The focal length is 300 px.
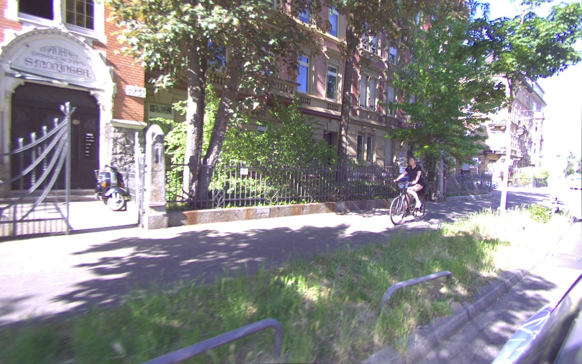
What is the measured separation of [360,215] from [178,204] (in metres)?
4.95

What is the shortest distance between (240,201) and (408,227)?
411 centimetres

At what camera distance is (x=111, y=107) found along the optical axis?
9484 millimetres

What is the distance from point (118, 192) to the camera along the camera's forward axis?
300 inches

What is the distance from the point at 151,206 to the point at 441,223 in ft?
20.6

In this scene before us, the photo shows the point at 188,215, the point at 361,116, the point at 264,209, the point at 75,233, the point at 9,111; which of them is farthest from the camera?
the point at 361,116

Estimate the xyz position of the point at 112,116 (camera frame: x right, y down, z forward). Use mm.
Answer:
(-5496, -1869, 9439)

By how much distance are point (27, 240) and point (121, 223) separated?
1610 millimetres

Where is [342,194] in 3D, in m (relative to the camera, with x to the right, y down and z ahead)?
(1.84, 0.50, 9.93)

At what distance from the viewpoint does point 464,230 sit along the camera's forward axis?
6995mm

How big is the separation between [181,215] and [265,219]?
2.00m

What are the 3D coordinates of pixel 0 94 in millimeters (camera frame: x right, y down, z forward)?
(-7523, -2129, 7890)

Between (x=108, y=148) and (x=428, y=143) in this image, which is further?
(x=428, y=143)

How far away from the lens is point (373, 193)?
1058 cm

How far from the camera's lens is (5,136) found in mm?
8077

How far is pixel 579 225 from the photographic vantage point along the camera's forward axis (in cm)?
988

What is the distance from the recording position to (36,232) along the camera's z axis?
4.84 m

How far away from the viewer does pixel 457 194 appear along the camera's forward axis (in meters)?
15.2

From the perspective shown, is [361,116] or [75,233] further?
[361,116]

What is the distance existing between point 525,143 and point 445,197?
47.7 metres

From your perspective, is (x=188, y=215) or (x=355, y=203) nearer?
(x=188, y=215)

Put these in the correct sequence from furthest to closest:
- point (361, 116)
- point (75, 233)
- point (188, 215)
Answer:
point (361, 116) → point (188, 215) → point (75, 233)

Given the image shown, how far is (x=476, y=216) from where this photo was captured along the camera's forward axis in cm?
827
